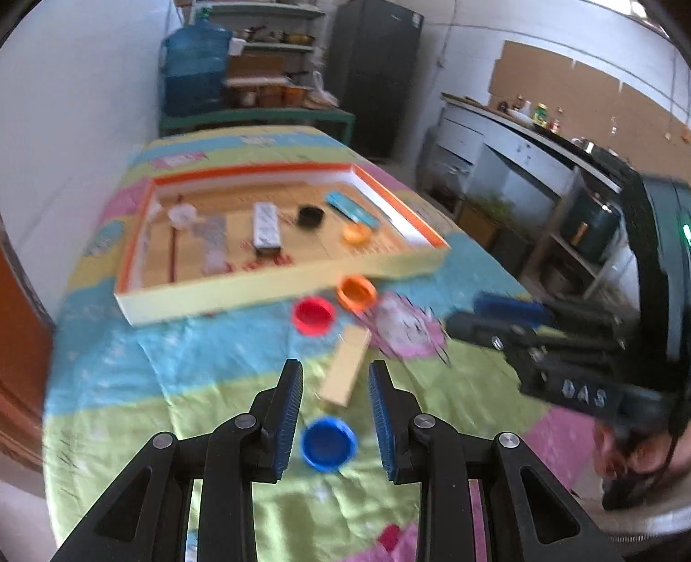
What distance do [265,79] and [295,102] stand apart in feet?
0.574

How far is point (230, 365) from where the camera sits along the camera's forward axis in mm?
168

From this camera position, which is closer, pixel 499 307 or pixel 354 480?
pixel 354 480

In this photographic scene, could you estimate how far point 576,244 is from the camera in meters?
0.926

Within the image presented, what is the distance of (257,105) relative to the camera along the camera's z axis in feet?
3.143

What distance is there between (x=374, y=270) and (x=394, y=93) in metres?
2.330

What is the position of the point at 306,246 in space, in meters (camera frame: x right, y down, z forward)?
(-0.039, -0.034, 0.277)

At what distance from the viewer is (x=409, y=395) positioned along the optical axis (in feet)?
0.306

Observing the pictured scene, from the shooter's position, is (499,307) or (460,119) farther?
(460,119)

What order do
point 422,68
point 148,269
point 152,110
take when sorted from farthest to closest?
point 422,68
point 152,110
point 148,269

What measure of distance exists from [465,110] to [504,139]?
11.77 inches

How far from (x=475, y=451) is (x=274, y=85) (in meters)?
1.266

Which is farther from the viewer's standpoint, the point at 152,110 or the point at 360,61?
the point at 360,61

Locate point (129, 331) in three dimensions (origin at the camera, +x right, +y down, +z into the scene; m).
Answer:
(-0.164, 0.036, 0.164)

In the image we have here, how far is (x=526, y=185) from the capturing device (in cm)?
127.3

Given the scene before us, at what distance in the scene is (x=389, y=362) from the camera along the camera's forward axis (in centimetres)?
19.6

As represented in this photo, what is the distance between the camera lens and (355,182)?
1.362 feet

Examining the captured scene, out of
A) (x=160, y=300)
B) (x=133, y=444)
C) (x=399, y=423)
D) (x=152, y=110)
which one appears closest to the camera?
(x=399, y=423)

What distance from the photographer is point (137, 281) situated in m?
0.191

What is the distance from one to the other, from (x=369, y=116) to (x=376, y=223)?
6.976 ft

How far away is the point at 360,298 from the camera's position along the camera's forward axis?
0.765 ft

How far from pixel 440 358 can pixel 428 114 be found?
7.928 feet

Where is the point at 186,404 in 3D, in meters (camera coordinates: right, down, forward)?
(-0.097, 0.074, 0.140)
